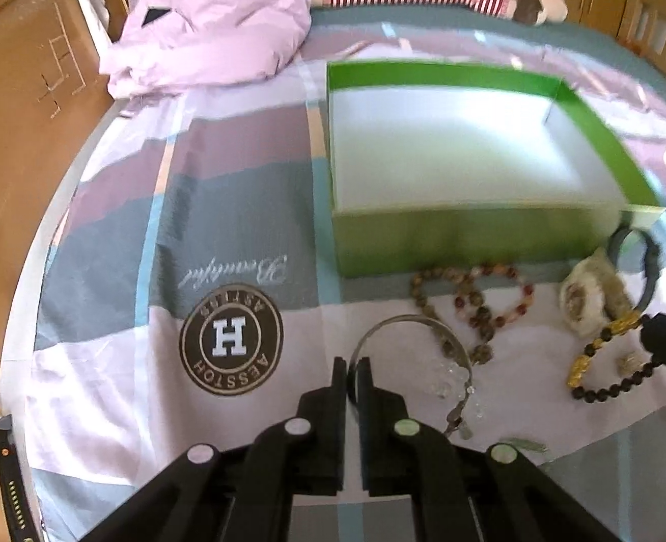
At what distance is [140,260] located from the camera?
10.03 inches

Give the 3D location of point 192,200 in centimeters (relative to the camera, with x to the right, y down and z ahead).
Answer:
(-13.8, -7.0, 28.0)

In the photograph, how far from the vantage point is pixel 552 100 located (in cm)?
26.4

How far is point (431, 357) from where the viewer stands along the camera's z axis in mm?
186

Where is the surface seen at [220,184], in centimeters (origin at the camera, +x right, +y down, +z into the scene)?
(-11.2, -8.6, 28.8)

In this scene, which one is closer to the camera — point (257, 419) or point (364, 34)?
point (257, 419)

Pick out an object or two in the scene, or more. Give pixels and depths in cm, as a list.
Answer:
- green box (452,240): 18.5 cm

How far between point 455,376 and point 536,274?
0.348 feet

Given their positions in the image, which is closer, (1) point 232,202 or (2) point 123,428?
(2) point 123,428

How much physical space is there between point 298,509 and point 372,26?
73.2cm

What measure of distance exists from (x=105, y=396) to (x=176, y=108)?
418 mm

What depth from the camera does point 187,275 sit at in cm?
23.9

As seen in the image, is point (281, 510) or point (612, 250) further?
point (612, 250)

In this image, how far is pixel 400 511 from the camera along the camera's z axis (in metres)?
0.141

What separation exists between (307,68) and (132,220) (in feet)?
1.094

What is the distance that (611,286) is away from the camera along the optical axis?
6.82 inches

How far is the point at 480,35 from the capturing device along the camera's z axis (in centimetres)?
46.2

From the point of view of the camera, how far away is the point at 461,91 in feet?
0.911
